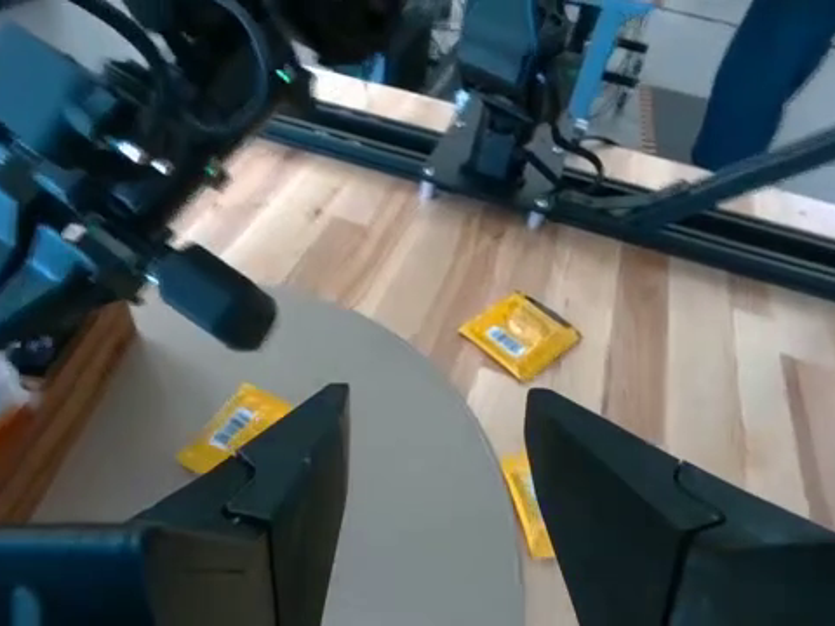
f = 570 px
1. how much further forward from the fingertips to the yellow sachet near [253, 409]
0.220 m
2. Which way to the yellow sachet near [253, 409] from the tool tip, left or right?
left
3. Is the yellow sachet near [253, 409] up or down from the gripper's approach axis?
down
